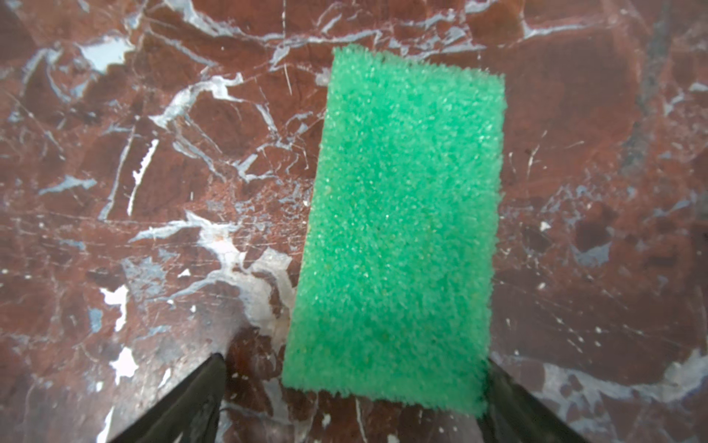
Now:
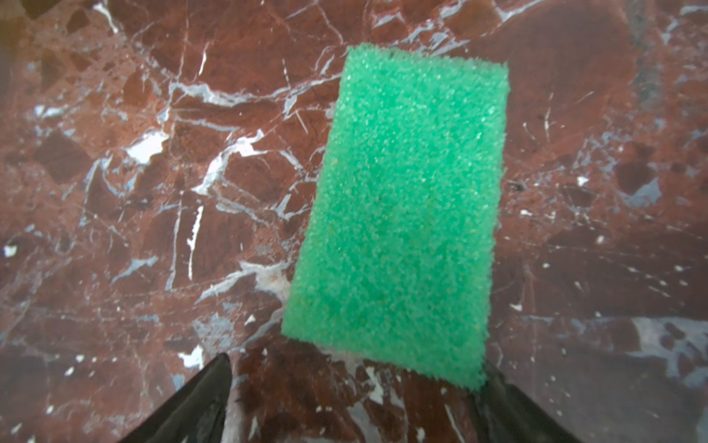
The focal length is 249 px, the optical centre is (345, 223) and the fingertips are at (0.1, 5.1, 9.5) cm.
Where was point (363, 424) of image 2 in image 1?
[274, 399]
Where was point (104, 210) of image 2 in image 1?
[42, 111]
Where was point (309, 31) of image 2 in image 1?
out of view
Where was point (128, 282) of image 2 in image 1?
[58, 199]
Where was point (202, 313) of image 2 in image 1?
[135, 253]
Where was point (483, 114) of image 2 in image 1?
[481, 133]
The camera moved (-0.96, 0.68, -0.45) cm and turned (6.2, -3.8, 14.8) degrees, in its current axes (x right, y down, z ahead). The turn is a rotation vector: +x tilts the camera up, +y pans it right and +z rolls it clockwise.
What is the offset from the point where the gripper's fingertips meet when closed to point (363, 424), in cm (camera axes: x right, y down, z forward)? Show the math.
In image 1: (274, 399)
Lens distortion: small
Without the rotation = (274, 399) rotated by (-6.2, 3.8, -14.8) degrees = (340, 452)
Disparity in y = 452 − 424 = 28 px
Pixels from centre = 452 − 223 = 229 px
Depth = (focal length × move down − pixels from centre × move ahead) / disparity = (249 × 0.68 − 229 × (-0.45)) / 28 = (169.32 − (-103.05)) / 28 = 272.37 / 28 = 9.7 cm
Right of the camera ≈ 0.7 cm
Down from the camera ≈ 7.3 cm
Offset = (right, down, depth) − fingertips = (0.7, 7.3, 9.7) − (0.1, 5.1, 9.5) = (0.6, 2.2, 0.2) cm
Would closing now pinch that exact spot? no
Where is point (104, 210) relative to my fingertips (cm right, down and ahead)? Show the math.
In image 1: (42, 111)
Lens distortion: small
Without the rotation = (42, 111) rotated by (-6.2, 3.8, -14.8) degrees = (73, 219)
Disparity in x = 73 − 104 = -31 px
Pixels from centre = 73 − 345 = -272 px
Depth = (focal length × move right − pixels from centre × move ahead) / disparity = (249 × (-0.96) − (-272) × (-0.45)) / (-31) = (-239.04 − 122.4) / (-31) = -361.44 / (-31) = 11.7 cm
Right of the camera = (x − centre x) × depth / focal length = (104 − 345) × 11.7 / 249 = -11.3 cm
Down from the camera = (y − centre y) × depth / focal length = (210 − 223) × 11.7 / 249 = -0.6 cm
Offset = (right, down, depth) − fingertips = (-11.3, -0.6, 11.7) − (0.1, 5.1, 9.5) = (-11.4, -5.7, 2.2) cm
Would closing now pinch that exact spot? no
